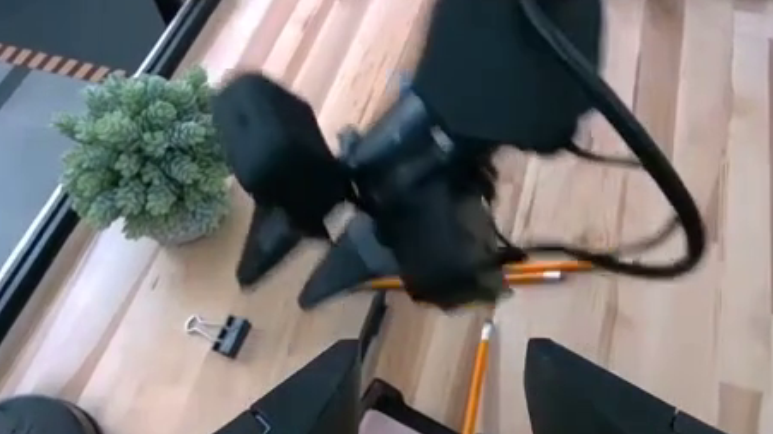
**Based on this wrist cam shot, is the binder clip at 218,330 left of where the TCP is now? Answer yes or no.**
Yes.

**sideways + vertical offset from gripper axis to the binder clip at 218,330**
6.6in left / 6.0in down.

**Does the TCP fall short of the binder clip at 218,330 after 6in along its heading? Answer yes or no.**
Yes.

